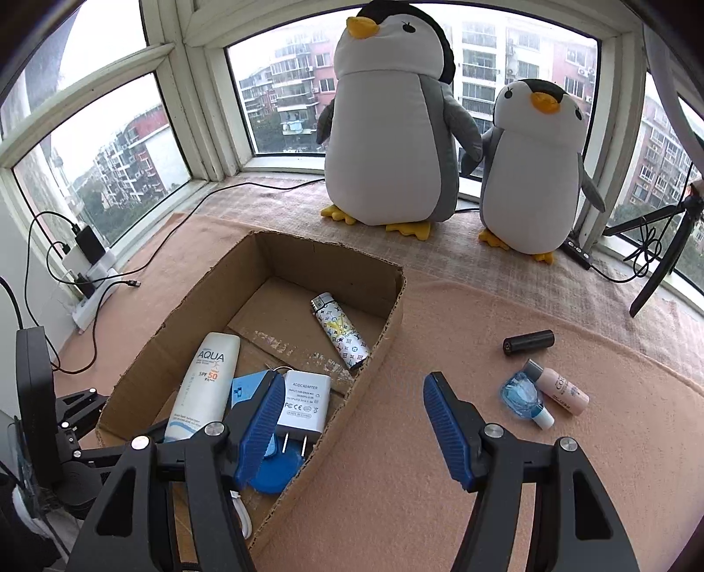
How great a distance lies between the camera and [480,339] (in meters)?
0.23

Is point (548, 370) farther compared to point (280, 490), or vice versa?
point (548, 370)

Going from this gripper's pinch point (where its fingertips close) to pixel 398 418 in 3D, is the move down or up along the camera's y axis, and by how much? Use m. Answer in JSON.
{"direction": "down", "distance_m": 0.050}

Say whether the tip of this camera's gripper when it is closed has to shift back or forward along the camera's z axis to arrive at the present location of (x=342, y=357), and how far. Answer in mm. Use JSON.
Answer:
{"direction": "forward", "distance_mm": 83}

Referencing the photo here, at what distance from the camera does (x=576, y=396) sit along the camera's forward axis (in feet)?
0.52

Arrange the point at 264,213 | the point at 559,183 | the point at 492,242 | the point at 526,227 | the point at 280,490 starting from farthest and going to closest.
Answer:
the point at 264,213, the point at 492,242, the point at 526,227, the point at 559,183, the point at 280,490

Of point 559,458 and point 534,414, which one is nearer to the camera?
point 559,458

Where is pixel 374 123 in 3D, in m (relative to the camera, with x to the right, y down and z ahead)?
(0.023, -0.192, 0.240)

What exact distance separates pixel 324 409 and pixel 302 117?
1.627 ft

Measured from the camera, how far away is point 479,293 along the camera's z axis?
0.838 feet

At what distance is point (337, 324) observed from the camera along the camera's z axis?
0.23 metres

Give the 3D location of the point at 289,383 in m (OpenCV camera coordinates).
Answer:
(-0.046, 0.055, 0.186)

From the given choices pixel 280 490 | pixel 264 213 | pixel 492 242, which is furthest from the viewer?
pixel 264 213

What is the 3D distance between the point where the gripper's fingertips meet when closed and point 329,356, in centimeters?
9.6

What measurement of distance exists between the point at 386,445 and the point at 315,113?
513 mm

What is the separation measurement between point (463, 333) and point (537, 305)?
0.326ft

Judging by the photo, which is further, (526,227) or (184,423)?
(526,227)

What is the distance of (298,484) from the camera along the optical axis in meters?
0.13

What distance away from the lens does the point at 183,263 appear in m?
0.35

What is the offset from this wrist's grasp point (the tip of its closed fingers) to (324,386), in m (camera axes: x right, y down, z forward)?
(-0.021, 0.020, 0.055)

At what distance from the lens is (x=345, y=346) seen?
0.21 metres

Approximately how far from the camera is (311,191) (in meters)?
0.42

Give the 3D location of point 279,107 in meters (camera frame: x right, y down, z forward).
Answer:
(-0.144, -0.388, 0.414)

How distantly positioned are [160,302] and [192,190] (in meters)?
0.33

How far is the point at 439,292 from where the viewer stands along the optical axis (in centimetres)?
26.2

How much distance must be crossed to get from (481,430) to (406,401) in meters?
0.13

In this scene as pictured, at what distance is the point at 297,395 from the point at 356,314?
0.10m
